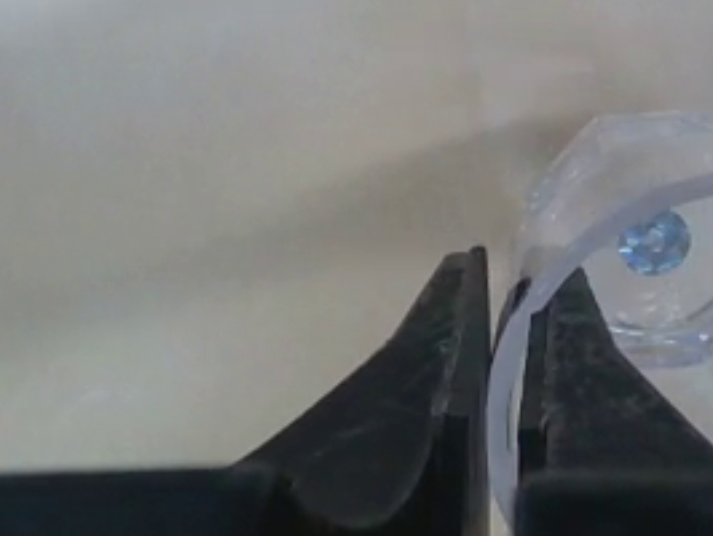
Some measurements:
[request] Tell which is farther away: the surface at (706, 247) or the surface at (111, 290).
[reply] The surface at (111, 290) is the more distant one.
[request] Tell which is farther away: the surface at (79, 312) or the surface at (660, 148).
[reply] The surface at (79, 312) is the more distant one.
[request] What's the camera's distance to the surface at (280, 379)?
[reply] Maybe 23.2 centimetres.
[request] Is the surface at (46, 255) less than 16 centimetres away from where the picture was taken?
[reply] nope
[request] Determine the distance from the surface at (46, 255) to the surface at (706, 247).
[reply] I get 13.2 centimetres.
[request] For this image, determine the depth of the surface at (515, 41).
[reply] I'd estimate 21.0 centimetres.
